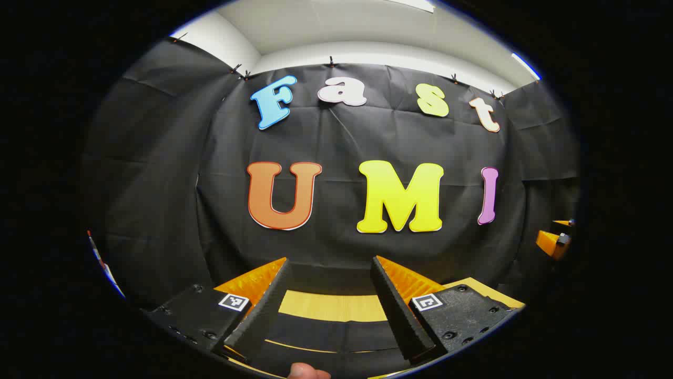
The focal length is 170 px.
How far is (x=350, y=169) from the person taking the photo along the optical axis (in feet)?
2.13

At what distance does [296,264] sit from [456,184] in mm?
812

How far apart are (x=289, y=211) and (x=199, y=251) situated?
531 millimetres

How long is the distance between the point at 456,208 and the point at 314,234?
64.0 cm

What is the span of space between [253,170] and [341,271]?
613 millimetres

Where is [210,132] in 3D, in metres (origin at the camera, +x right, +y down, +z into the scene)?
(-0.711, -0.388, 0.704)

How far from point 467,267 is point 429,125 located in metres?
0.86

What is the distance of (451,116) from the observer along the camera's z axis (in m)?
0.67

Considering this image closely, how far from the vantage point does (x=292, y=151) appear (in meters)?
0.68

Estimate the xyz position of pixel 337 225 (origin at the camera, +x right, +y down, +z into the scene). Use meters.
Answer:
(0.010, 0.141, 0.622)

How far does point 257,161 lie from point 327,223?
0.44 m

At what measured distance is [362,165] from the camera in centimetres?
63.0

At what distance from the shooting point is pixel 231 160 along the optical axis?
0.68 metres

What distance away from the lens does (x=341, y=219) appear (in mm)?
624

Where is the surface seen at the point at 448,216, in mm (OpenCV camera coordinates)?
(499, 118, 615)

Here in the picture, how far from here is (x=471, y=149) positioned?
2.116 ft

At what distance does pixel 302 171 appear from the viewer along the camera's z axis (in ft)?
2.17

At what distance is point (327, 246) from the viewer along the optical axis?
0.62m
